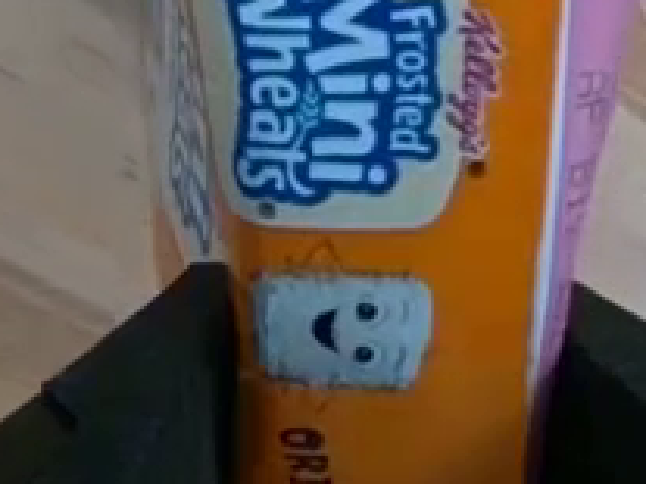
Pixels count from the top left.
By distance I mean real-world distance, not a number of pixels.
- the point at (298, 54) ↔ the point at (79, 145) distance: 15 cm
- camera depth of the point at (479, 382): 8 cm
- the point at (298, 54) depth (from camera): 7 cm
